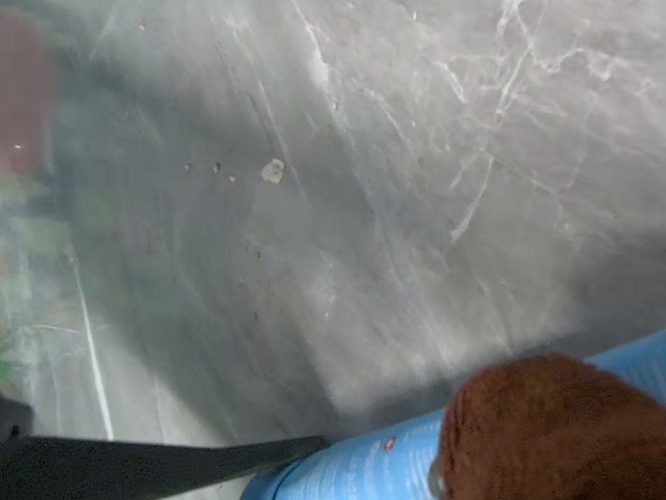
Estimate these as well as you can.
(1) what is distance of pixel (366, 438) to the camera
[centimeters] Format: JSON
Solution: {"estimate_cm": 14.6}
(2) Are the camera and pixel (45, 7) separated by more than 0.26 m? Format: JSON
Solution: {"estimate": true}
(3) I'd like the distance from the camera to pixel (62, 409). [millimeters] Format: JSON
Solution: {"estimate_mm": 326}
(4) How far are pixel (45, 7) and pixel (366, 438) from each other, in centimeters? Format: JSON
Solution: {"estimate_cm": 32.4}
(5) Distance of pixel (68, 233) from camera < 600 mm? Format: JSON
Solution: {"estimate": true}
